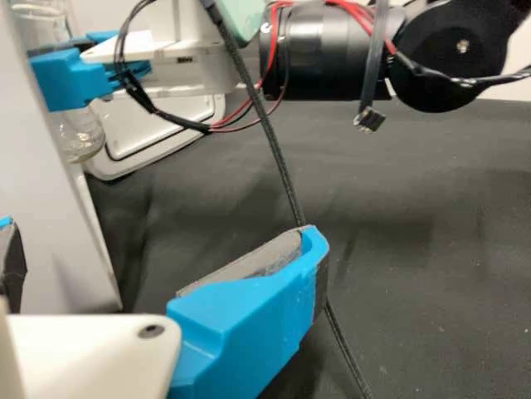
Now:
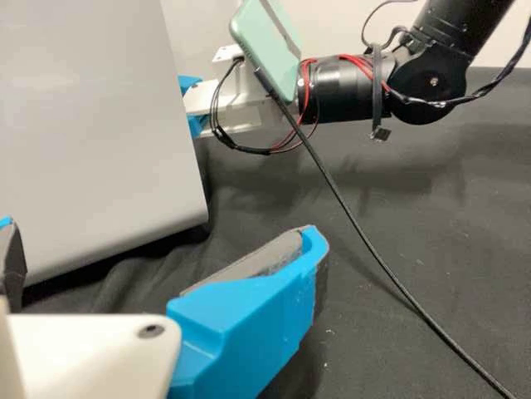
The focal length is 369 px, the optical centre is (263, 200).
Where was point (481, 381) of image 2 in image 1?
out of view
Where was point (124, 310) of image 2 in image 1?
out of view
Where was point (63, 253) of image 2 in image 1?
out of view
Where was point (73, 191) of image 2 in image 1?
out of view
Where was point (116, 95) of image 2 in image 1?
out of view
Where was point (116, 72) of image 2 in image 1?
out of view
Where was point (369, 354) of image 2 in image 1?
out of view
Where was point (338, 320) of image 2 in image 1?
out of view
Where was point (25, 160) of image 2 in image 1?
out of view
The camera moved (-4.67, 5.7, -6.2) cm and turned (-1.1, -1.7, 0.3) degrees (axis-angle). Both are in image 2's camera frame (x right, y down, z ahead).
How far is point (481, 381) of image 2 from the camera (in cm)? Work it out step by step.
Match in image 1: out of view, so can't triangulate
Depth by eye ≈ 22.9 cm
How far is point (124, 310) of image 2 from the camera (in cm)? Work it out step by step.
Match in image 1: out of view, so can't triangulate
Depth by eye ≈ 30.2 cm
